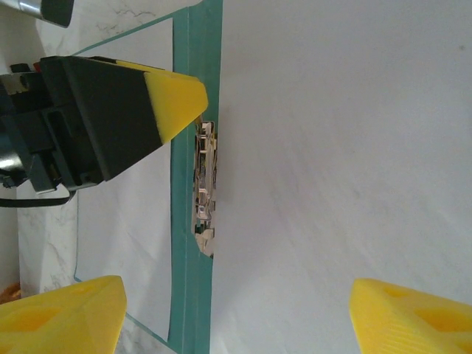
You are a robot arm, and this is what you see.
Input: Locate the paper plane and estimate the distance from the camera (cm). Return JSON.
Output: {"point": null, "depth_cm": null}
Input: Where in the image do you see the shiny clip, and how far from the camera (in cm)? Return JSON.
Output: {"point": [204, 192], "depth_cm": 21.0}
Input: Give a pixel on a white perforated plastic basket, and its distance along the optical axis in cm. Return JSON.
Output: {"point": null, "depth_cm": null}
